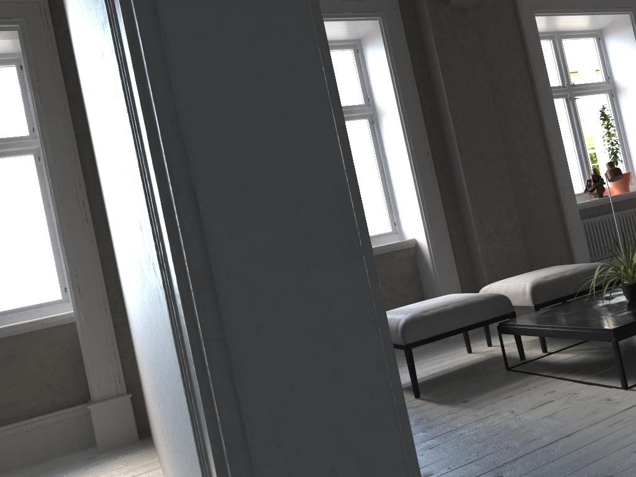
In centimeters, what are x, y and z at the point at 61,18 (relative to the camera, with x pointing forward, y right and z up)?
(367, -187, 146)

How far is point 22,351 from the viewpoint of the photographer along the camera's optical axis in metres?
3.56

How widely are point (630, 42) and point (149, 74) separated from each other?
6599mm

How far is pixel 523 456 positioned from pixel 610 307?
4.52 ft

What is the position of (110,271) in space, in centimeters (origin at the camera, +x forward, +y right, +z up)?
(362, -152, -21)

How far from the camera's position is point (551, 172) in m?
5.21

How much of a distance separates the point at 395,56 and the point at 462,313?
7.81 feet

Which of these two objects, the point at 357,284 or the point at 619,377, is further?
the point at 619,377

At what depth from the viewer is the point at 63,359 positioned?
3.64 m

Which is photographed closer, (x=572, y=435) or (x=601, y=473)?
(x=601, y=473)

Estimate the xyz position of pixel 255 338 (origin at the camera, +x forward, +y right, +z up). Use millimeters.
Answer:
(565, -88, -103)

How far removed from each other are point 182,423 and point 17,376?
117 inches

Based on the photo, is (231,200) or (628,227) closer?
(231,200)

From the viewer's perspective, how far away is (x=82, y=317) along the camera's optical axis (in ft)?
11.5

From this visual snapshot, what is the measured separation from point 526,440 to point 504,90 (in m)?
3.66

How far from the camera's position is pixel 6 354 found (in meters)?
3.52

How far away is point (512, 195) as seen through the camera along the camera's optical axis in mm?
4743

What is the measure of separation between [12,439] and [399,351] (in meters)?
2.81

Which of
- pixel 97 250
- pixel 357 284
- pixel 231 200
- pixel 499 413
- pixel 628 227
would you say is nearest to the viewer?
pixel 231 200

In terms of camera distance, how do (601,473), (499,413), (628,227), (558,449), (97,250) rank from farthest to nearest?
(628,227), (97,250), (499,413), (558,449), (601,473)

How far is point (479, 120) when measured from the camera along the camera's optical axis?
4692 mm

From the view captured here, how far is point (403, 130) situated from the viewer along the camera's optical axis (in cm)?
461

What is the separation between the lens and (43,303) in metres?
3.80
